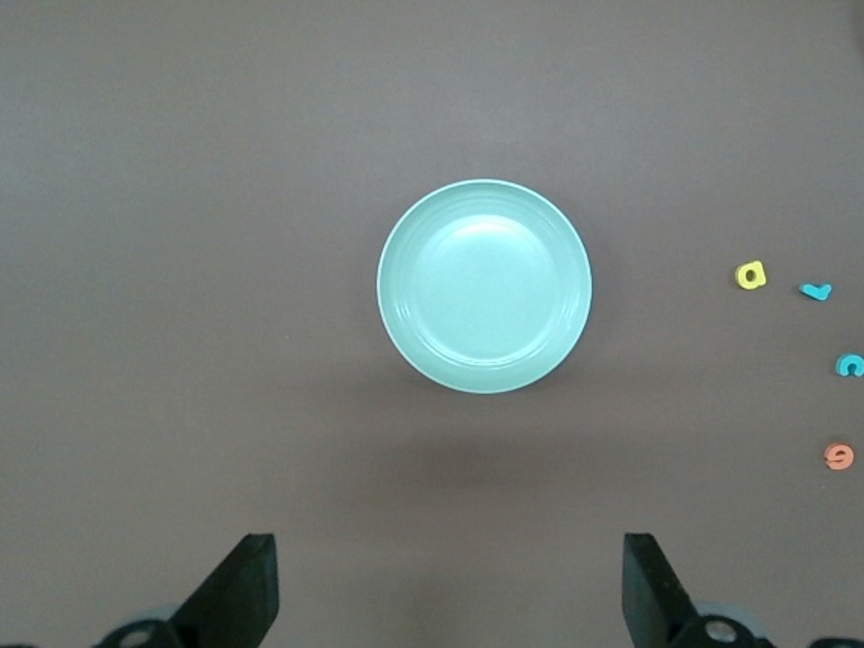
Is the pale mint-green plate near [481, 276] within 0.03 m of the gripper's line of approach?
nope
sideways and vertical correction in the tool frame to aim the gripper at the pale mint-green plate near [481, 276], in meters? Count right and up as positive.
0.003, 0.073
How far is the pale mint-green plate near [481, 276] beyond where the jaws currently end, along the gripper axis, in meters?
0.398
